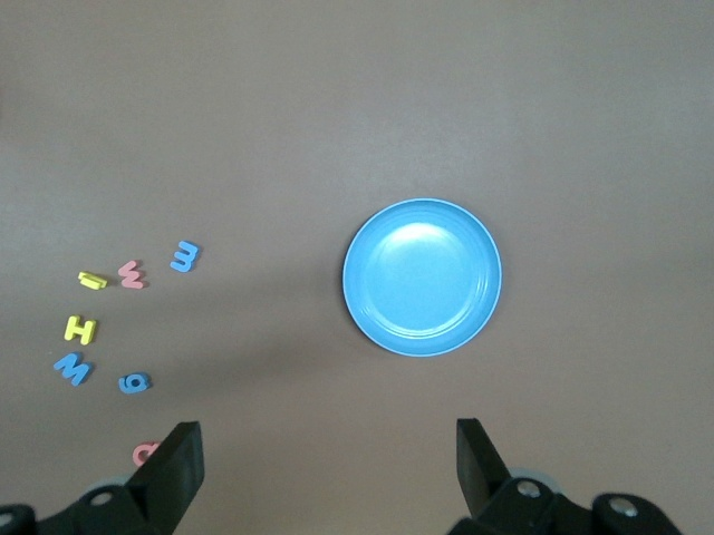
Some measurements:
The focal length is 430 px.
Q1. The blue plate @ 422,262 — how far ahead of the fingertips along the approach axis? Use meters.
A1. 0.394 m.

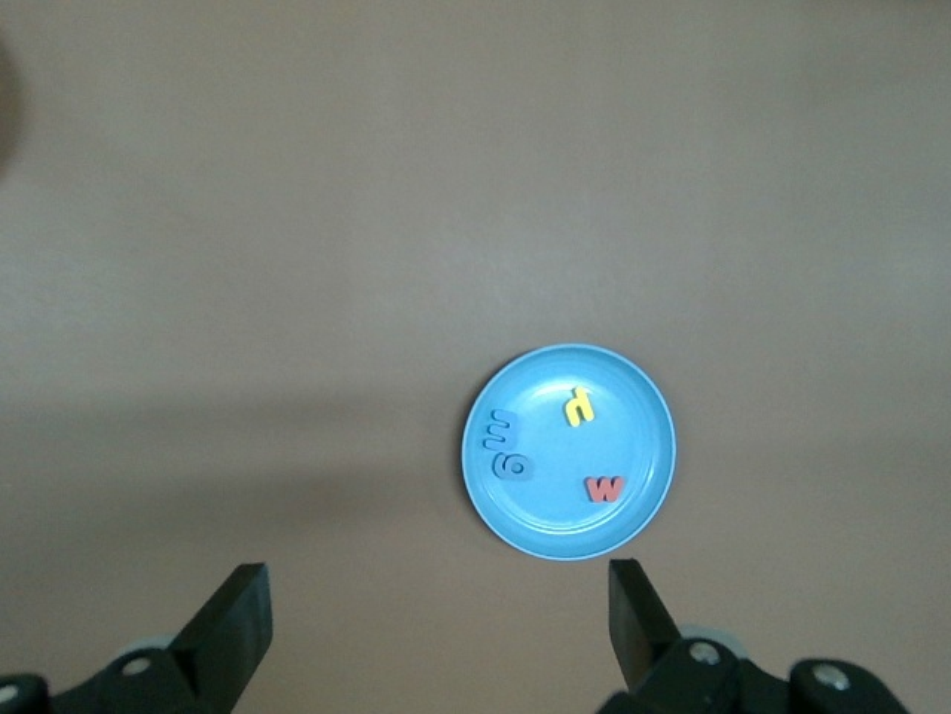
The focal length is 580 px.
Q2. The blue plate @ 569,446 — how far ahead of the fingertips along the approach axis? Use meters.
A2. 0.373 m.

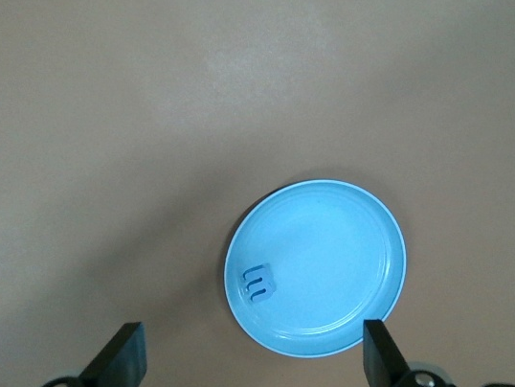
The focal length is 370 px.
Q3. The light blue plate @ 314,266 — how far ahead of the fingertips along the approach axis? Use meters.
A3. 0.242 m.

